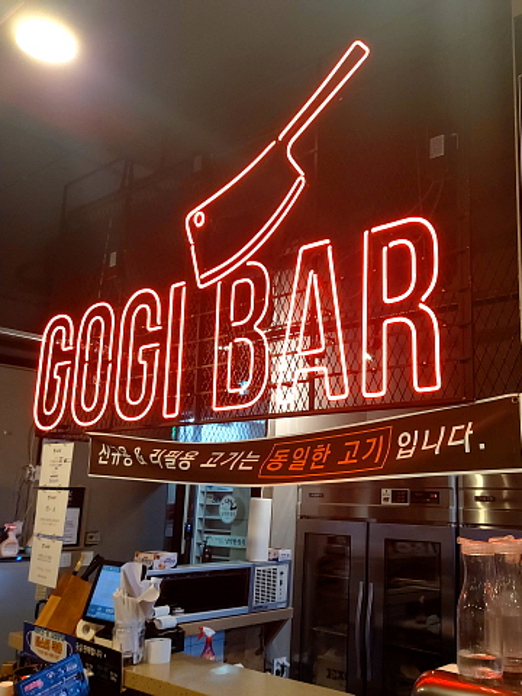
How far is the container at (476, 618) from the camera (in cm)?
135.3
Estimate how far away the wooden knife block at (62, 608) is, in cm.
293.9
